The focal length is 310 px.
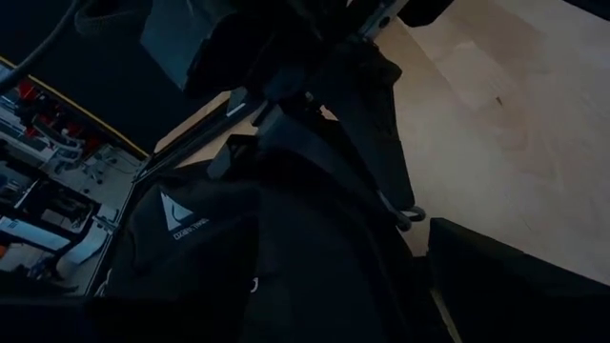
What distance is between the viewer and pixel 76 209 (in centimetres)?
311.3

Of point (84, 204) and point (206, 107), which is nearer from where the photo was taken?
point (206, 107)

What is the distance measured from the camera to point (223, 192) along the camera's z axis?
0.201m

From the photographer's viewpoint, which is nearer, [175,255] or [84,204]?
[175,255]

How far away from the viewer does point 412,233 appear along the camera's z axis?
0.808ft

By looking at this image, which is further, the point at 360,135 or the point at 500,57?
the point at 500,57

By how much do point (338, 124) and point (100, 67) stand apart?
53.40 inches

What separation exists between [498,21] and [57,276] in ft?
13.627

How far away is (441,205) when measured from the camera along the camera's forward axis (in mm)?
248

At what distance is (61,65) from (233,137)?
1.376 m

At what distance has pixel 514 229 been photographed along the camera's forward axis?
207 mm

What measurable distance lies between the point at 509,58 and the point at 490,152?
0.363 feet

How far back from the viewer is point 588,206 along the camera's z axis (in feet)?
0.623

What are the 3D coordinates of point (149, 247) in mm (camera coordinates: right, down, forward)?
(-131, 60, 254)

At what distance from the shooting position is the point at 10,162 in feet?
8.954

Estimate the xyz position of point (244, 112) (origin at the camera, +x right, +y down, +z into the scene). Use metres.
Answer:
(-0.115, -0.113, 0.565)

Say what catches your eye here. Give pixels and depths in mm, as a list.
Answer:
- pale triangular logo (171,209): 236 mm
- backpack (238,257): 81 mm

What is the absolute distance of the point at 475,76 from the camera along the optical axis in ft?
0.992
